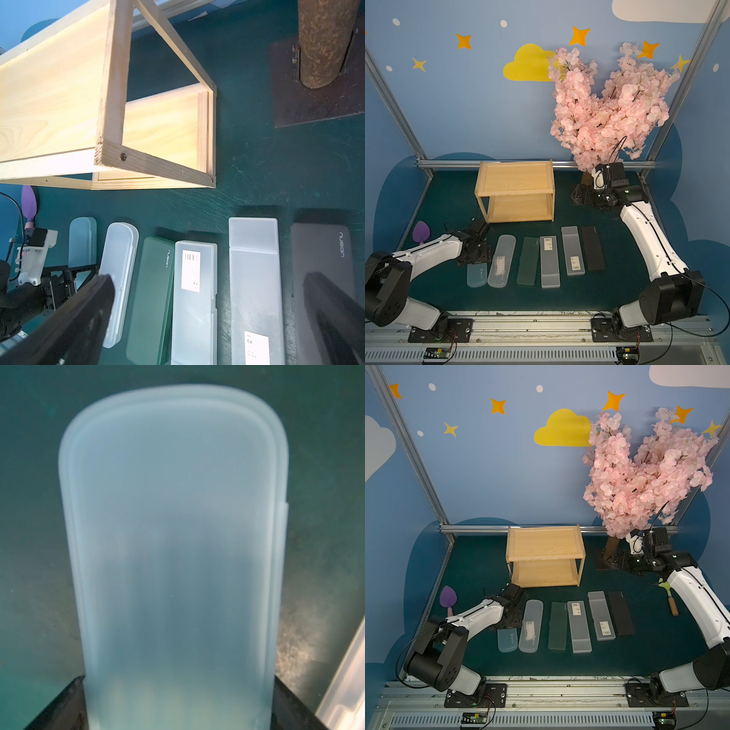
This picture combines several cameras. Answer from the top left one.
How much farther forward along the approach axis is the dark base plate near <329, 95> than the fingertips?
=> about 0.26 m
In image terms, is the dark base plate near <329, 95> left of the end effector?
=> nope
